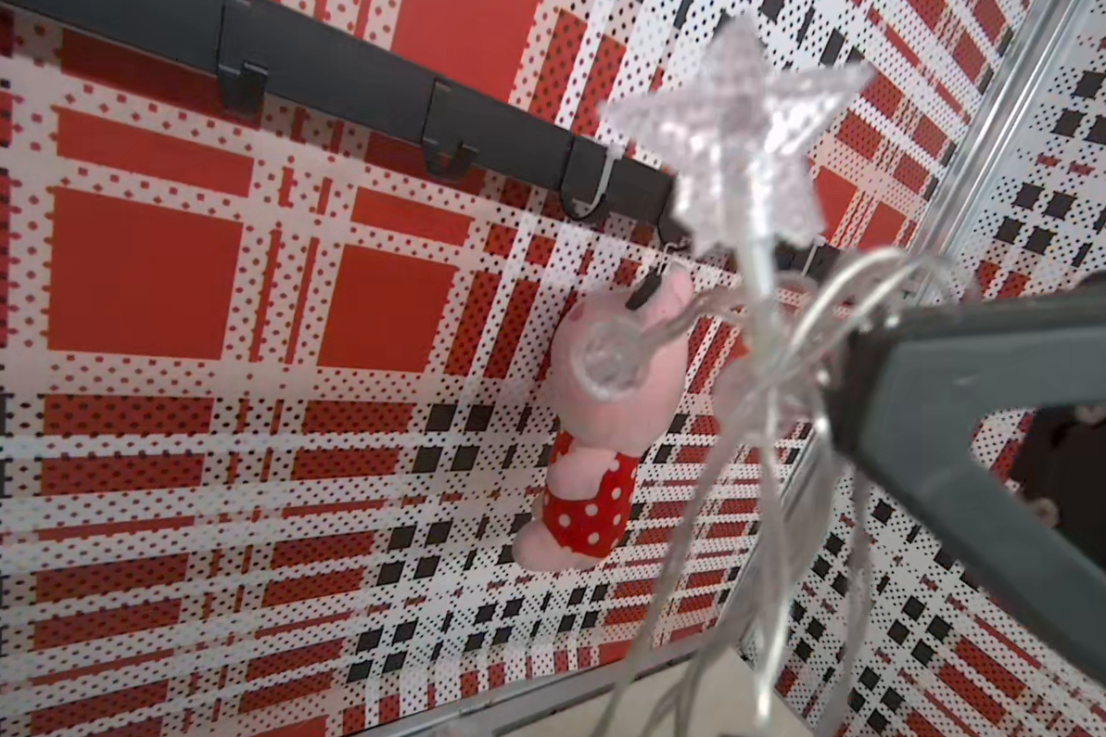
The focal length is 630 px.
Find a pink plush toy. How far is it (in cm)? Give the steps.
Position in the image: (573, 531)
Edge pixels: (553, 409), (666, 429)
Size in the image = sqrt((666 - 553)^2 + (429 - 409)^2) = 115 px
Real size: about 7.5 cm
Distance from the camera = focal length * real size / size in the image = 630 * 7.5 / 115 = 41.1 cm
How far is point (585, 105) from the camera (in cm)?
36.8
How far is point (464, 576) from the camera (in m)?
0.544
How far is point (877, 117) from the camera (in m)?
0.539
